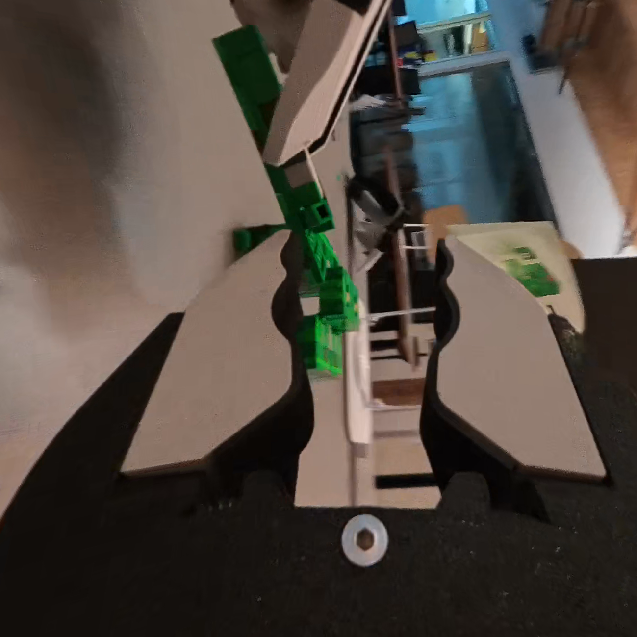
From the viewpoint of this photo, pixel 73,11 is 14.2 centimeters away.
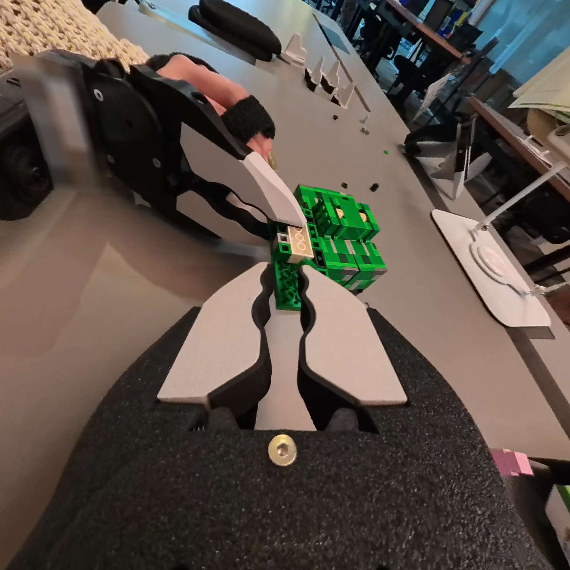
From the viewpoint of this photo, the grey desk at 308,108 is 45.4 centimeters away.
